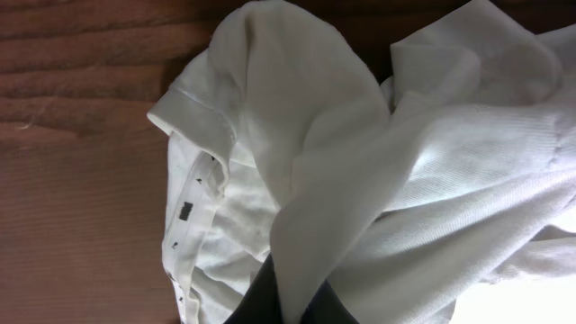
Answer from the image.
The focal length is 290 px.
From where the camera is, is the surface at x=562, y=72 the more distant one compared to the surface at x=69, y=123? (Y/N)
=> N
